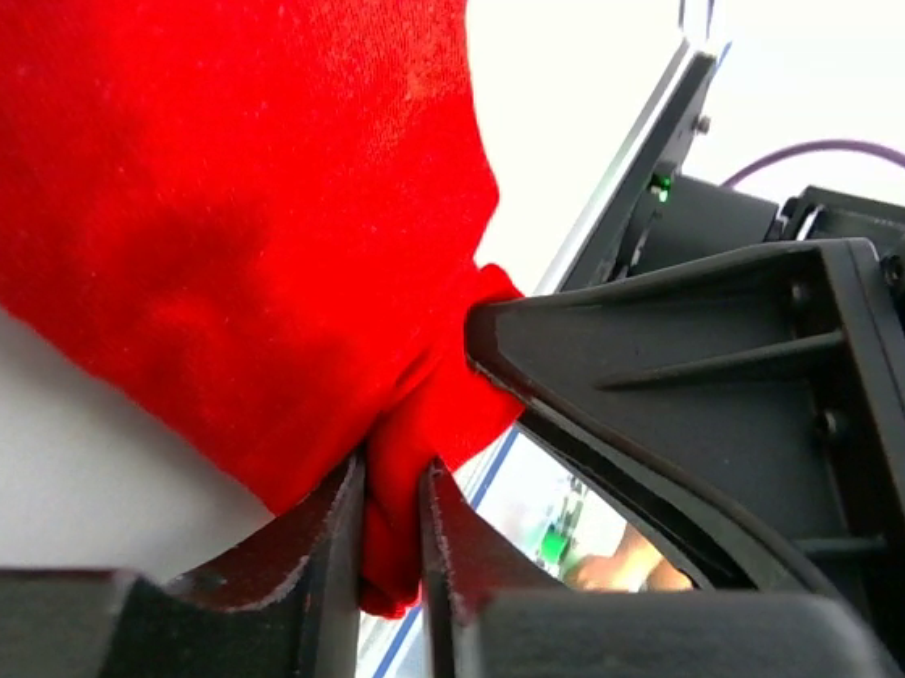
Q: Where does the red sock sit, left or right, with respect to the gripper? Reply in plain English.
A: With respect to the fingers, the red sock is located on the left.
